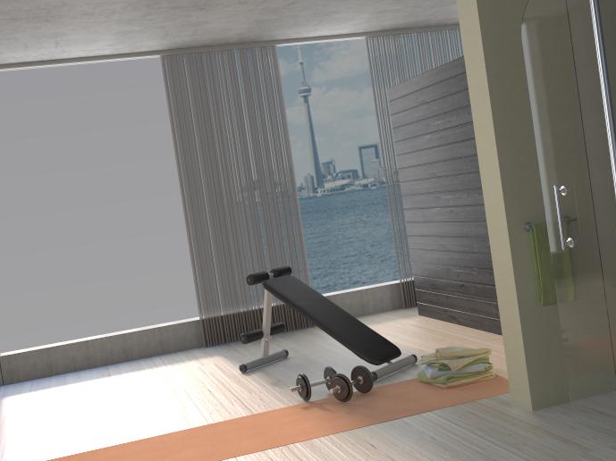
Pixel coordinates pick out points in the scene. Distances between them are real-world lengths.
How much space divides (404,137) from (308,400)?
3.04m

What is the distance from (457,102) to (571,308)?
9.19ft

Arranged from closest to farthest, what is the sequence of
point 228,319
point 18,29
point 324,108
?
point 18,29
point 228,319
point 324,108

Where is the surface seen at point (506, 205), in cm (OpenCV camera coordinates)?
(102, -13, 411)

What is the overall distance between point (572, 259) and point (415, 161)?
3.47 m

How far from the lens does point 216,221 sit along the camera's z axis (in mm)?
7389

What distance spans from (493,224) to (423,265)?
119 inches

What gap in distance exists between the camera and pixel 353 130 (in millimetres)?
36806

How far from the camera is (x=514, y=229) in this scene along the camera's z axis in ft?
13.5

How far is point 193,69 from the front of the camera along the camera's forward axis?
7332 millimetres

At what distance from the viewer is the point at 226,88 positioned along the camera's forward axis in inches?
292

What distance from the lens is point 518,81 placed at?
4125 mm

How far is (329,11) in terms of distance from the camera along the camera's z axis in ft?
21.7

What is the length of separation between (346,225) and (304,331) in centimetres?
2985

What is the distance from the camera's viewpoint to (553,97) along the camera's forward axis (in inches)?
142

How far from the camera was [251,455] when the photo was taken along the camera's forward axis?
13.4ft

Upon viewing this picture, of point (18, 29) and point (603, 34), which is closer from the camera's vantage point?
point (603, 34)

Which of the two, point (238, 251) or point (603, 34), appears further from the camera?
point (238, 251)

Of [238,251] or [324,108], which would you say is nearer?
[238,251]

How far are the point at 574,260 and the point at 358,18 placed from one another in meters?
4.04

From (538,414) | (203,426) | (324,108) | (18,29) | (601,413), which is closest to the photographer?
(601,413)

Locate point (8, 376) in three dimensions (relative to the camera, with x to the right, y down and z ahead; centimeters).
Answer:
(-263, 128, 692)

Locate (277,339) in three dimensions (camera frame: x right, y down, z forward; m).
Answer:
(-0.28, 1.00, 7.29)
